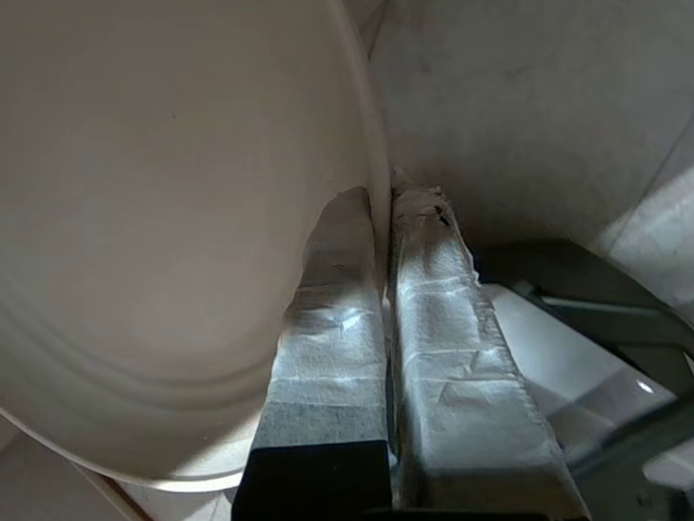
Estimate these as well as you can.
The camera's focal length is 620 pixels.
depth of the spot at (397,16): 66.4 cm.
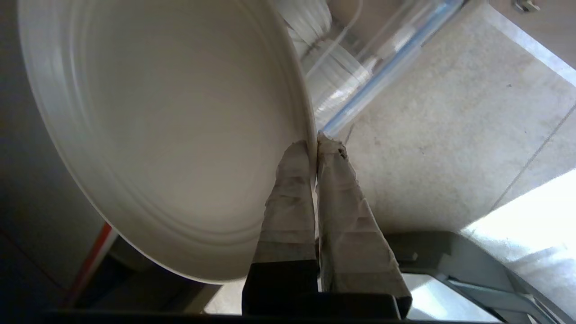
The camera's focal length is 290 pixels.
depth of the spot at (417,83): 57.2 cm.
